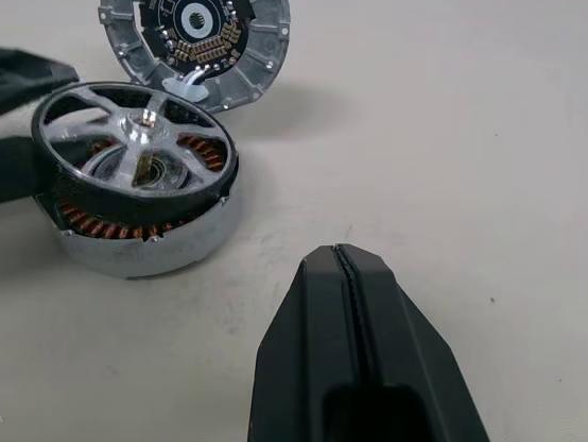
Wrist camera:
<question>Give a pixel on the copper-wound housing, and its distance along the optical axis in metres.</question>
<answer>x=136, y=236, 0.173 m</answer>
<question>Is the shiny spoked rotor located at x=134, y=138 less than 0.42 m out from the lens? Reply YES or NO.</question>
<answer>YES</answer>
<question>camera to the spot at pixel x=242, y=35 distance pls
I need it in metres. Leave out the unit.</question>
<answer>0.210</answer>
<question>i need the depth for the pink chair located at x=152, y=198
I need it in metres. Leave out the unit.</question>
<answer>not found</answer>
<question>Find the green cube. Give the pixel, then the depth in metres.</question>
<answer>no green cube in this image</answer>
